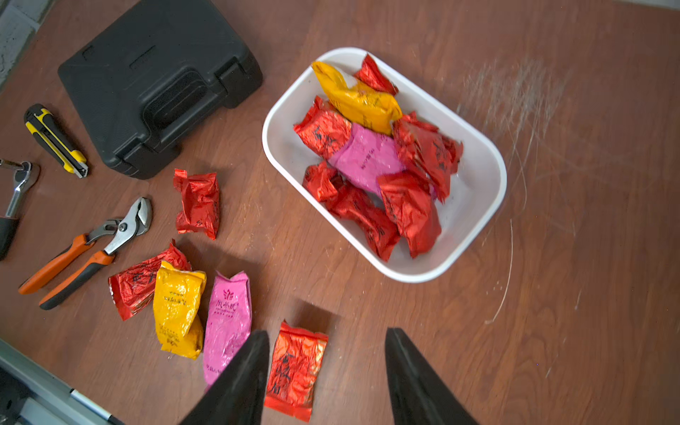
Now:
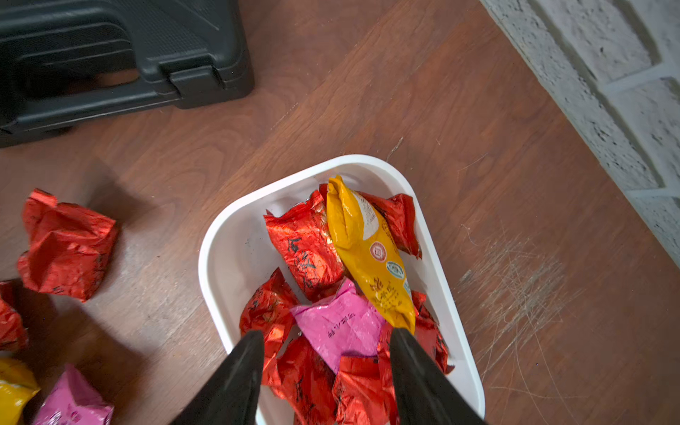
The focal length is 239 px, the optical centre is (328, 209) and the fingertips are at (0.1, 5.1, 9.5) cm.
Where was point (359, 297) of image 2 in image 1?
[368, 130]
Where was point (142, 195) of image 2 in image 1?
[225, 166]
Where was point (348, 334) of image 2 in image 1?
[376, 165]
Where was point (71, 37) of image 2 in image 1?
[174, 90]
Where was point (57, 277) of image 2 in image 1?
[197, 215]
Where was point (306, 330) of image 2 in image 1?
[345, 170]
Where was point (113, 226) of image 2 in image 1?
[216, 179]
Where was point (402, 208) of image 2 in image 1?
[367, 66]
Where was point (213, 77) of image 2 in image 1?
[240, 69]
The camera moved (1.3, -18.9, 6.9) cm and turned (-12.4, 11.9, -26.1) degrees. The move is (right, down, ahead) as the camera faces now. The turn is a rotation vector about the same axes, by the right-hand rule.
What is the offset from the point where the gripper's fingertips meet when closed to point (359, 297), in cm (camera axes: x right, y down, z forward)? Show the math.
Same point in image 1: (368, 130)
Lens distortion: small
With the camera's turn undone = (368, 130) rotated by (12.4, -11.9, 26.1) degrees = (365, 89)
Disparity in y = 89 - 297 = -208 px
Pixels from centre = 89 - 209 = -120 px
Depth = (focal length * move down - pixels from centre * move ahead) / disparity = (239 * (-18.9) - (-120) * 6.9) / (-208) = (-4517.1 - (-828)) / (-208) = -3689.1 / (-208) = 17.7 cm
Right of the camera ~ 2.3 cm
Down from the camera ~ 6.1 cm
Offset = (right, down, depth) - fingertips = (2.3, 6.1, 17.7) - (0.1, 5.1, 9.5) = (2.2, 1.0, 8.2) cm
Is that point where the fingertips would close? no
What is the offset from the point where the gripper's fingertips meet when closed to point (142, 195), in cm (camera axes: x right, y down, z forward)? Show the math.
Same point in image 1: (225, 166)
Lens distortion: small
With the camera's turn undone = (225, 166) rotated by (12.4, -11.9, 26.1) degrees = (198, 38)
Disparity in y = 38 - 195 = -157 px
Pixels from centre = 38 - 209 = -171 px
Depth = (focal length * move down - pixels from centre * move ahead) / disparity = (239 * (-18.9) - (-171) * 6.9) / (-157) = (-4517.1 - (-1179.9)) / (-157) = -3337.2 / (-157) = 21.3 cm
Right of the camera = (x - centre x) * depth / focal length = (142 - 328) * 21.3 / 239 = -16.6 cm
Down from the camera = (y - centre y) * depth / focal length = (195 - 209) * 21.3 / 239 = -1.2 cm
Offset = (right, down, depth) - fingertips = (-16.6, -1.2, 21.3) - (0.1, 5.1, 9.5) = (-16.7, -6.3, 11.8) cm
Is that point where the fingertips would close? no
